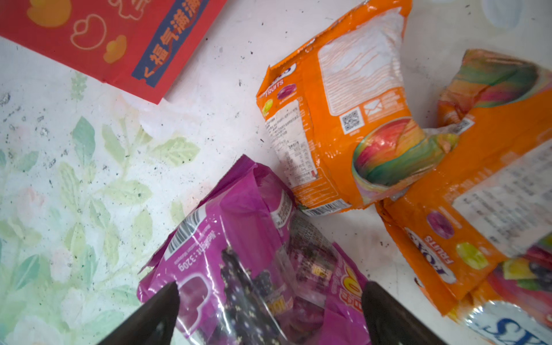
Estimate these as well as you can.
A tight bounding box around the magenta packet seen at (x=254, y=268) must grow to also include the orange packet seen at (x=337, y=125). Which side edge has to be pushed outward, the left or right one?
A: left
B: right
B
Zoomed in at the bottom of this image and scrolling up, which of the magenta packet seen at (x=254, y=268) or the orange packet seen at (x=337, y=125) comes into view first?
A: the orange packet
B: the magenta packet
B
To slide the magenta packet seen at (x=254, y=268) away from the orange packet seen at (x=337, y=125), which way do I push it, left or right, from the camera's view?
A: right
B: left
B
